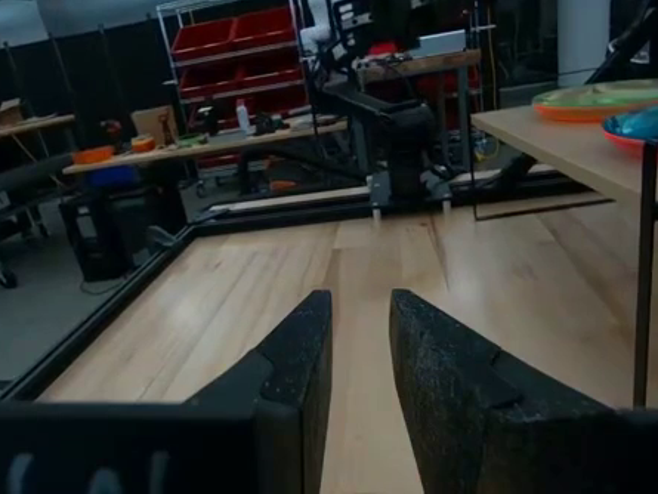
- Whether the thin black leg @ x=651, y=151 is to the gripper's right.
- yes
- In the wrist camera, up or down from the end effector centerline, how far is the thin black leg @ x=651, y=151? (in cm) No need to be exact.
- up 1 cm
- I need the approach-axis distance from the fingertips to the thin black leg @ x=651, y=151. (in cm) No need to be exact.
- 16 cm
